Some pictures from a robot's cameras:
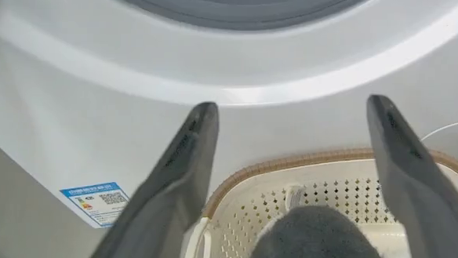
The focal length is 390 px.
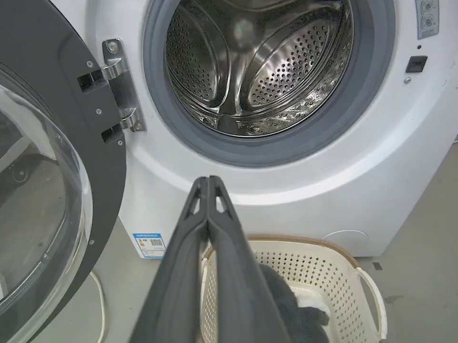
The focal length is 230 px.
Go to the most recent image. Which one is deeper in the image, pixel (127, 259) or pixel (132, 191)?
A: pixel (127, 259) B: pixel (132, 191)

A

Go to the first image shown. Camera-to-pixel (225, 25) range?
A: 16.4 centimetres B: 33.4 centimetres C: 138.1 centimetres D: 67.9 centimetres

B

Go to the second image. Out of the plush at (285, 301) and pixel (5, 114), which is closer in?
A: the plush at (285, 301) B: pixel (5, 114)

B

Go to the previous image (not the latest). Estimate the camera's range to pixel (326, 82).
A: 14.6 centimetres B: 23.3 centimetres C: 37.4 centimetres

C

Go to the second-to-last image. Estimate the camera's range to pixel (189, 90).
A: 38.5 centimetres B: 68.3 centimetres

A

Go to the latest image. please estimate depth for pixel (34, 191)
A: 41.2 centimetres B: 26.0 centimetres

B

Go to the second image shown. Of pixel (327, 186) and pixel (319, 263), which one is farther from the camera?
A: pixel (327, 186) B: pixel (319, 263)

B

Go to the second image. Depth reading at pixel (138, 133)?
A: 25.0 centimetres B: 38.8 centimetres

B

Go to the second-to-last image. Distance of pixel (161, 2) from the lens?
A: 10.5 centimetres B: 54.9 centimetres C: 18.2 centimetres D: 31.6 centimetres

D

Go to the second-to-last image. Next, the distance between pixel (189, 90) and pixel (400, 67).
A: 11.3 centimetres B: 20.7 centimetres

B

